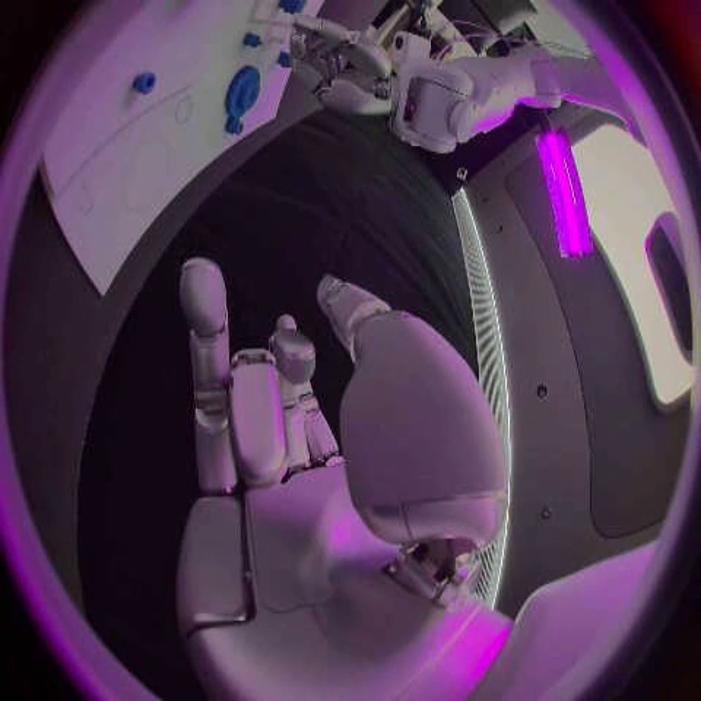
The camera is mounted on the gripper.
Q: Find the depth of point (333, 159).
A. 2.013 m
B. 1.059 m
C. 3.826 m
D. 0.557 m
A: B
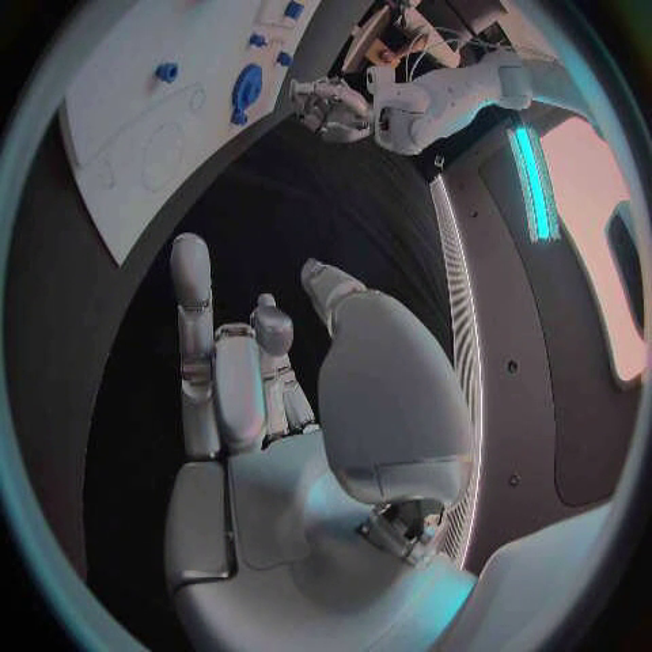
Q: Find the depth of point (439, 186).
A. 2.386 m
B. 3.479 m
C. 1.636 m
A: A
